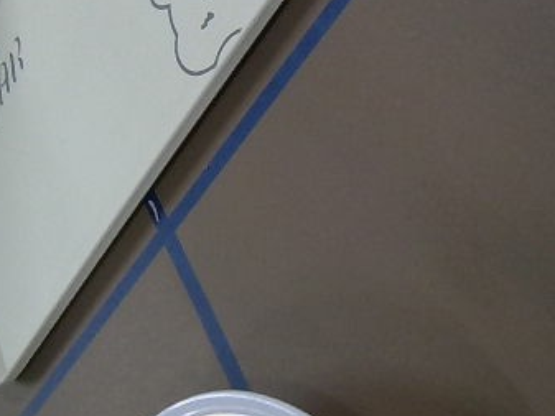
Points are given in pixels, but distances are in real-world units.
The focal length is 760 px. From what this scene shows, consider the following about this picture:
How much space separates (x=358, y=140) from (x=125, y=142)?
170 mm

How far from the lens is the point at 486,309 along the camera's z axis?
10.59 inches

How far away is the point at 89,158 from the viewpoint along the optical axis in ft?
1.53

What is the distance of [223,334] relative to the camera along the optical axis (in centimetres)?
36.7

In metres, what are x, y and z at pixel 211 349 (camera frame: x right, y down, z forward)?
(-0.032, 0.069, 0.373)

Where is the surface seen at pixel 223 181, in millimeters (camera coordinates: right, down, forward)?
(-27, -13, 380)

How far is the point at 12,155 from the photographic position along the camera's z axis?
0.54 meters

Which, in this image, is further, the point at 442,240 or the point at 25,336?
the point at 25,336

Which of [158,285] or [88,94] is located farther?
[88,94]

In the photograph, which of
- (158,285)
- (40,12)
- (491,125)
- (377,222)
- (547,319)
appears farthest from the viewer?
(40,12)

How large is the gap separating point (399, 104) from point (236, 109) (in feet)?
0.33

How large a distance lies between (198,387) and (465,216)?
167 mm

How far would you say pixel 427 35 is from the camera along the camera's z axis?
30.4cm

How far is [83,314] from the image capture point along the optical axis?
45.4cm

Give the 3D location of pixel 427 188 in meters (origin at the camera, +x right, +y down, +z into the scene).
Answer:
(0.059, -0.008, 0.295)

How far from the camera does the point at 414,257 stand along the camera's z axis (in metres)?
0.29

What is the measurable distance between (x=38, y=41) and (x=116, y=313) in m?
0.21

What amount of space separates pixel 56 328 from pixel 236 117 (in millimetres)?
187

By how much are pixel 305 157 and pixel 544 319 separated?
134mm

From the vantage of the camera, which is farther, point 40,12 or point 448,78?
point 40,12

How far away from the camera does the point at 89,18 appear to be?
0.49 metres

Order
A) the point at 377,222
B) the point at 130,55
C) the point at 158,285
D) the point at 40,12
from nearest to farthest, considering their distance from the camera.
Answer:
the point at 377,222, the point at 158,285, the point at 130,55, the point at 40,12

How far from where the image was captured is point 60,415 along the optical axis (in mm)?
460
